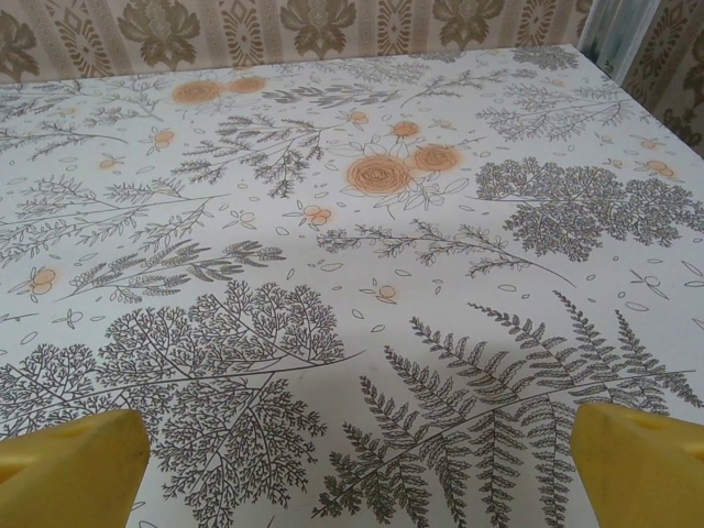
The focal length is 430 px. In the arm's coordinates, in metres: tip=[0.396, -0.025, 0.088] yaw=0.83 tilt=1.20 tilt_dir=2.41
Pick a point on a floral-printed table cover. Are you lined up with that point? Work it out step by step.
Floral-printed table cover: at (358, 279)
Spot straight below the gripper: (364, 514)
Gap right in the image ≈ 0.000 m
Gap up in the image ≈ 0.104 m
Image right, in the arm's axes = (cos(yaw), sin(yaw)) = (cos(0.83), sin(0.83)) = (0.675, 0.738)
Image up, in the arm's axes = (-sin(yaw), cos(yaw)) = (-0.738, 0.675)
Move = gap right × image right + gap up × image up = 0.000 × (0.675, 0.738) + 0.104 × (-0.738, 0.675) = (-0.077, 0.070) m
Goal = tip + move = (0.396, -0.025) + (-0.077, 0.070) = (0.319, 0.045) m
Distance to move = √((-0.077)² + 0.070²) = 0.104 m
Lined up (within 0.02 m)? 0.104 ≥ 0.02, so no
